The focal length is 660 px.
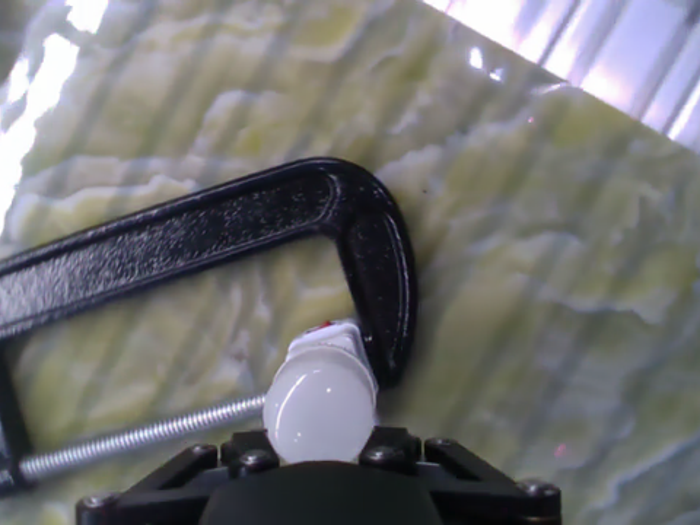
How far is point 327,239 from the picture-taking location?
38.4cm

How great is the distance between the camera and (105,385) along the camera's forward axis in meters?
0.397

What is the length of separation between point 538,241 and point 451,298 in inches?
2.31

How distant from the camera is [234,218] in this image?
0.373 metres

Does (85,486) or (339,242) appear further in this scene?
(85,486)

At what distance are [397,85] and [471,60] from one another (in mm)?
44

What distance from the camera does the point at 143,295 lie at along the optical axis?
1.287 feet

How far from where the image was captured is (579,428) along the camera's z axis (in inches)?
15.02

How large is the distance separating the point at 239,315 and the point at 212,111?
121 mm

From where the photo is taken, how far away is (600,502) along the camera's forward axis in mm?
383

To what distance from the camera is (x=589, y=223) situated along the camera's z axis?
1.231ft

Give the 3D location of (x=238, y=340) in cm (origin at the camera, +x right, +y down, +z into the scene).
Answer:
(-6.7, 4.7, 39.1)

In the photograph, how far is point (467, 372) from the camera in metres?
0.384

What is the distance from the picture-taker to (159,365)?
394 mm

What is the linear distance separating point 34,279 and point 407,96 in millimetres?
241

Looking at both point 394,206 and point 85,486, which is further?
point 85,486

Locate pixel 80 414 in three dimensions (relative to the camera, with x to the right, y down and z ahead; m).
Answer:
(-0.164, 0.093, 0.399)

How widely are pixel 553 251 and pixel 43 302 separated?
0.296m

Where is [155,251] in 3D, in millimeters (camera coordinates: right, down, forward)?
(-112, -6, 377)

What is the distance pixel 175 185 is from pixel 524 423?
24.6cm

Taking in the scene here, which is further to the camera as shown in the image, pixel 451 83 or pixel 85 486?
pixel 85 486
